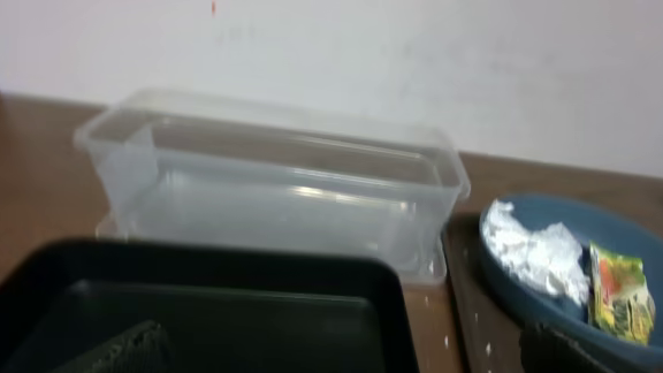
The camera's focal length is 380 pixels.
Q: In the camera image, if the gripper moves a little to the left, is it moving toward or away from the yellow-green snack wrapper?
A: Away from.
Q: Would a small pan to the right move the yellow-green snack wrapper closer to the edge of the picture?
A: No.
